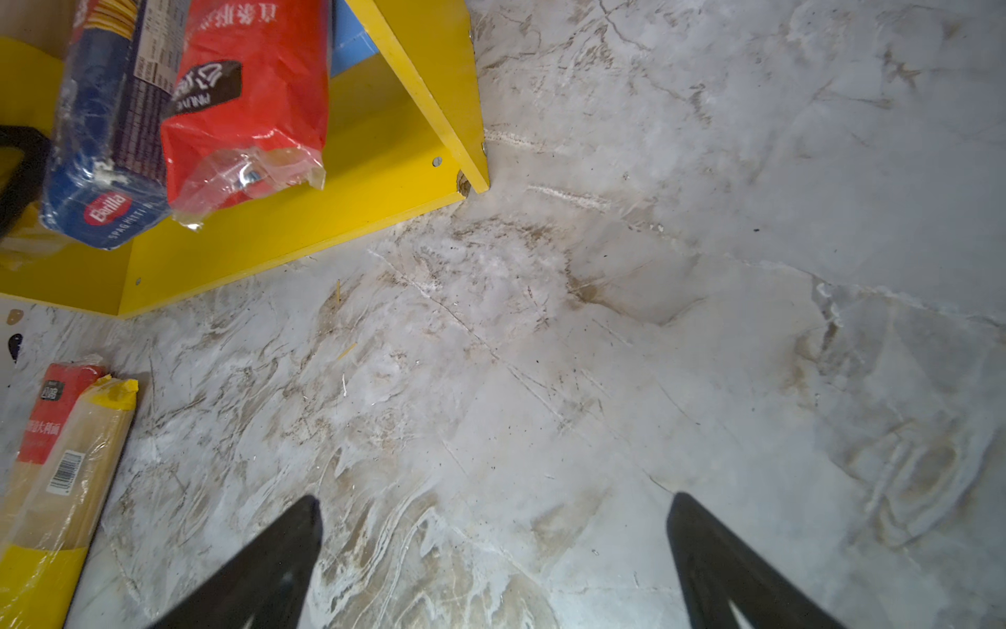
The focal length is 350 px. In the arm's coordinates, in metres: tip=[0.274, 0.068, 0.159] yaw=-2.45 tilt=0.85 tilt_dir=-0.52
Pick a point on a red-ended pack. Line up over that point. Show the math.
Red-ended pack: pixel (246, 123)
Spot straight below the gripper: (577, 466)
Error right in the image ≈ -0.093 m
Error up in the image ≈ 0.129 m
Image right, in the arm's axes = (cos(yaw), sin(yaw)) = (cos(-2.45), sin(-2.45)) = (-0.770, -0.638)
Image up, in the arm's axes = (-sin(yaw), cos(yaw)) = (0.638, -0.770)
Move = error right · image right + error up · image up = -0.093 · (-0.770, -0.638) + 0.129 · (0.638, -0.770) = (0.154, -0.040) m
New position = tip + move = (0.274, 0.068) + (0.154, -0.040) = (0.428, 0.028) m
Distance to move = √(0.154² + (-0.040)²) = 0.159 m
Lined up already (within 0.02 m)? 0.159 ≥ 0.02, so no
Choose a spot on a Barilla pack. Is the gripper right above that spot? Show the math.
Barilla pack: pixel (102, 193)
Spot straight below the gripper: (577, 466)
Error right in the image ≈ -0.194 m
Error up in the image ≈ 0.125 m
Image right, in the arm's axes = (cos(yaw), sin(yaw)) = (cos(-2.45), sin(-2.45)) = (-0.770, -0.638)
Image up, in the arm's axes = (-sin(yaw), cos(yaw)) = (0.638, -0.770)
Move = error right · image right + error up · image up = -0.194 · (-0.770, -0.638) + 0.125 · (0.638, -0.770) = (0.229, 0.028) m
New position = tip + move = (0.274, 0.068) + (0.229, 0.028) = (0.503, 0.096) m
Distance to move = √(0.229² + 0.028²) = 0.231 m
Lined up (within 0.02 m)? 0.231 ≥ 0.02, so no
